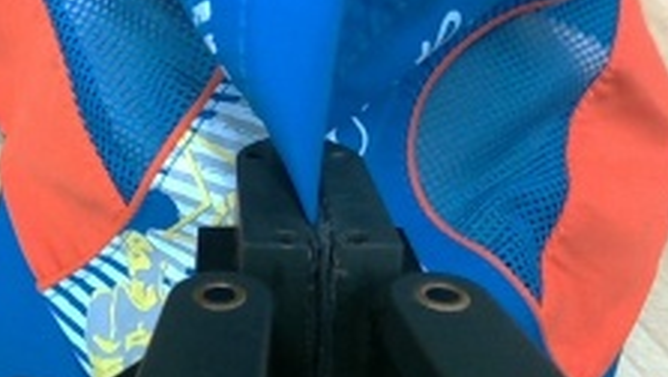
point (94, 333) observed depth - 13 cm
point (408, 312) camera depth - 7 cm
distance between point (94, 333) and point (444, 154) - 9 cm
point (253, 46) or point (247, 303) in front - point (247, 303)
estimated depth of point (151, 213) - 13 cm
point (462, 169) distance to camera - 15 cm
